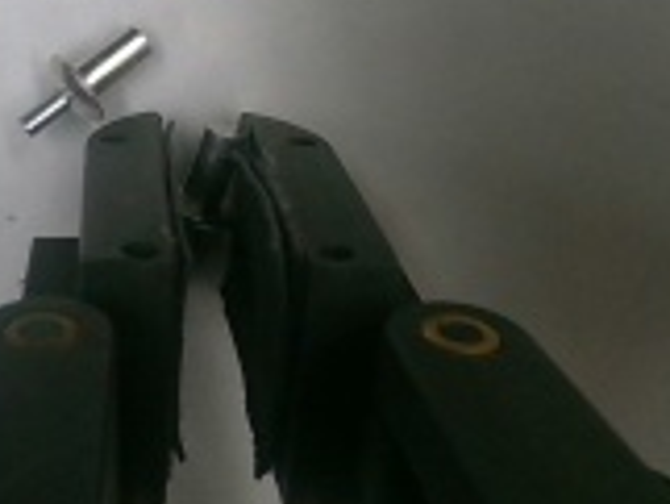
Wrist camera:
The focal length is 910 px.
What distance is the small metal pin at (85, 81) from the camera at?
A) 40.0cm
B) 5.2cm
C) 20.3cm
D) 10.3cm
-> D)
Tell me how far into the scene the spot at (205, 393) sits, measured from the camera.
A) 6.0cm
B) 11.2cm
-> B)
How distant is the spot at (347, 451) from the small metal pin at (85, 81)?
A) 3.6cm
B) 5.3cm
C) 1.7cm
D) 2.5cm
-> B)
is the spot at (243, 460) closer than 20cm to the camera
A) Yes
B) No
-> A)
